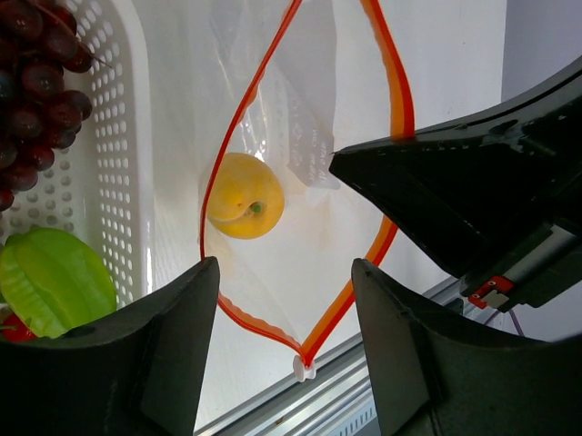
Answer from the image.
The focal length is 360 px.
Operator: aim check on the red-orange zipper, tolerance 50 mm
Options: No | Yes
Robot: No
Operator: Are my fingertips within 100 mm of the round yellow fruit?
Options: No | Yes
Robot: No
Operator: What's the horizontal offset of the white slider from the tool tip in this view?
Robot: 8 mm to the right
